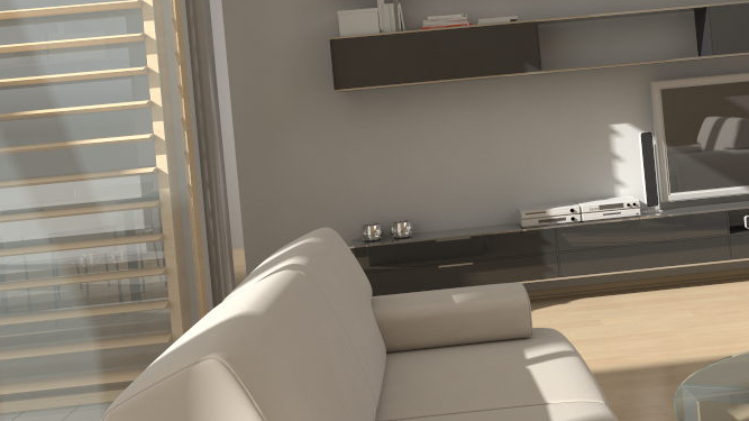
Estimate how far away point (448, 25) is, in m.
5.865
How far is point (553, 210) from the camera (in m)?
5.888
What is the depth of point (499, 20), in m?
5.889
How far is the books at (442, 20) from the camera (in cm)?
586.5
